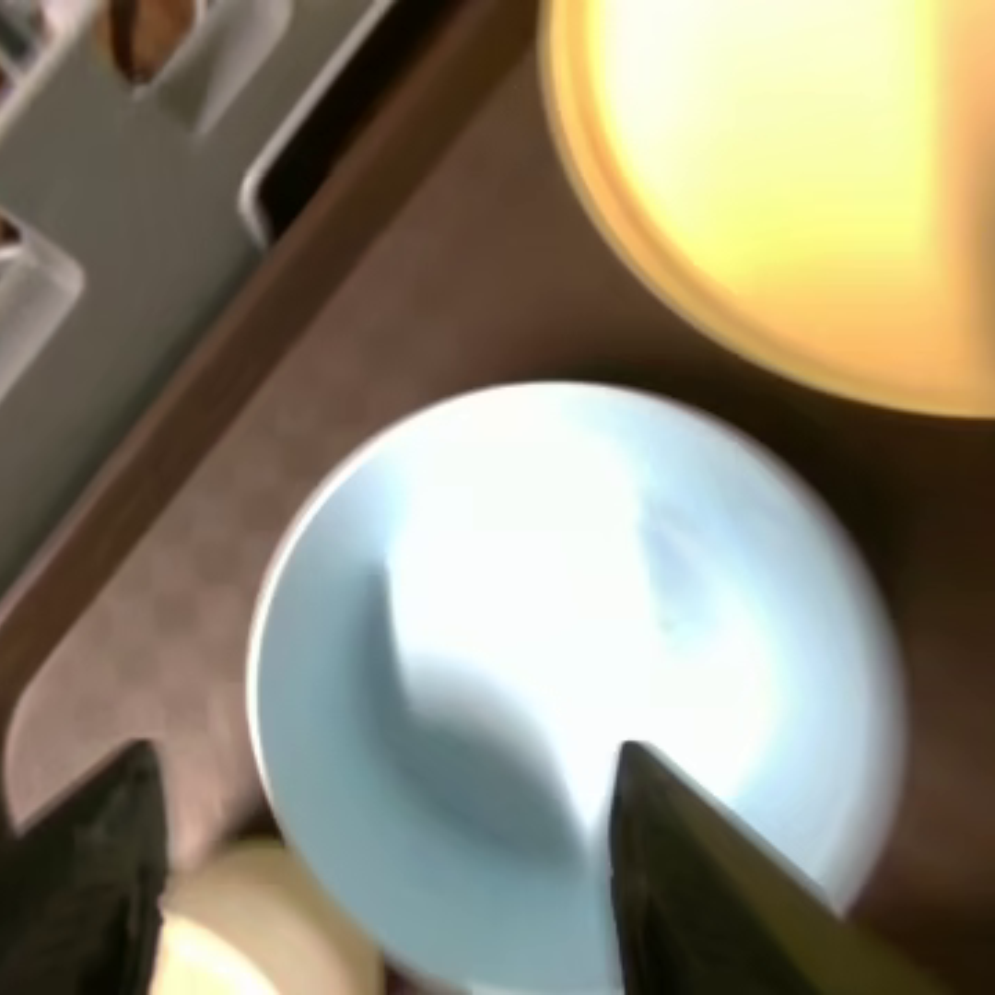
**Question:** For this frame, decide whether the end effector is aligned with the light blue bowl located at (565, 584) to within 0.03 m.
[A] No
[B] Yes
**Answer:** A

**Question:** How far ahead of your fingertips is the light blue bowl, counting only the way the gripper faces?
[A] 0.290 m
[B] 0.466 m
[C] 0.180 m
[D] 0.112 m
**Answer:** D

